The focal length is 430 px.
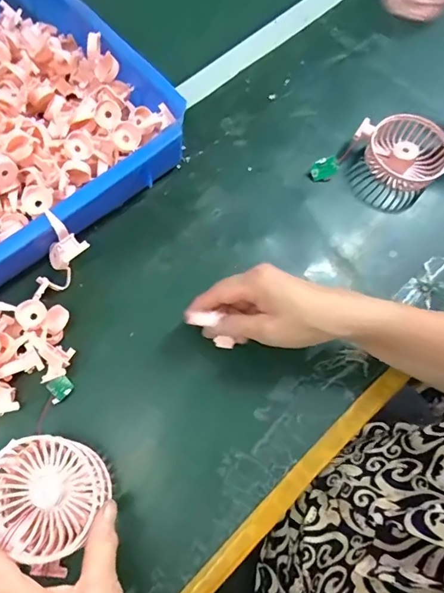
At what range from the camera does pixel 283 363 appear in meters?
0.448

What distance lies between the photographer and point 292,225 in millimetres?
501

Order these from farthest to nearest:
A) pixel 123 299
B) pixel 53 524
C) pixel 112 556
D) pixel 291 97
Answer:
pixel 291 97
pixel 123 299
pixel 53 524
pixel 112 556

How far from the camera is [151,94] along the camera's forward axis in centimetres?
46.5

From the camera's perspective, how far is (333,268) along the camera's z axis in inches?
19.10

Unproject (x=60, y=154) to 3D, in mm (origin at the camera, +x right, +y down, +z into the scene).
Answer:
(-171, -147, 435)

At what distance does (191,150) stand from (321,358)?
0.283m

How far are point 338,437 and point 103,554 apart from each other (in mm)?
242

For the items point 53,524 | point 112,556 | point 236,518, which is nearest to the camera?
point 112,556

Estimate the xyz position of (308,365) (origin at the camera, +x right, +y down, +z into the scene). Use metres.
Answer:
(0.085, 0.072, 0.449)

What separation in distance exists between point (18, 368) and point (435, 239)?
46.6 cm

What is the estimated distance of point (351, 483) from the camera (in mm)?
390

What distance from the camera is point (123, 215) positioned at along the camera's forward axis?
0.477m

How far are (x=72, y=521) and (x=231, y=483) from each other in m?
0.145

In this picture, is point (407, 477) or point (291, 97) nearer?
point (407, 477)

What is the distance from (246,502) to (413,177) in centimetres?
39.1

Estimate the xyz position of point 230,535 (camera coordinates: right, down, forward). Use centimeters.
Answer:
(0.6, 22.0, 39.1)

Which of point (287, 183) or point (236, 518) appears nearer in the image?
point (236, 518)

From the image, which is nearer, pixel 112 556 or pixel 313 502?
pixel 112 556

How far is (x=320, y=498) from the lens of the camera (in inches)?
16.13

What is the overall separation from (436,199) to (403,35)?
0.251 m

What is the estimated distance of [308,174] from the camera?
0.521 meters

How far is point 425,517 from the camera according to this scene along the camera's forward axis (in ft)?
0.933
